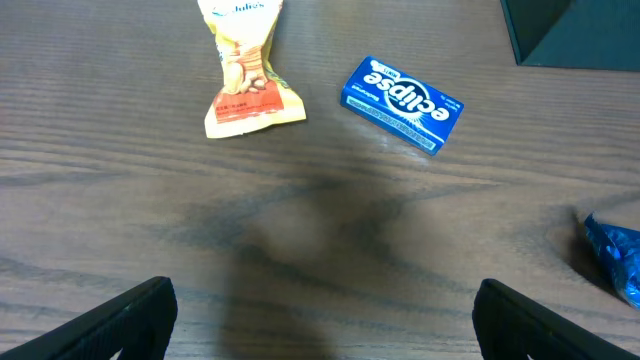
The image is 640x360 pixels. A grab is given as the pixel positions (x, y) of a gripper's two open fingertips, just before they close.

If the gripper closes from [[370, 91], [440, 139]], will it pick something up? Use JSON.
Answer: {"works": false, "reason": "too_narrow"}

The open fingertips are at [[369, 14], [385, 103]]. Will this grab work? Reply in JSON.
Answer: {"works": false, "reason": "finger_hits_object"}

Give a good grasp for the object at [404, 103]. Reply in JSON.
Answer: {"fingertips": [[338, 91], [449, 150]]}

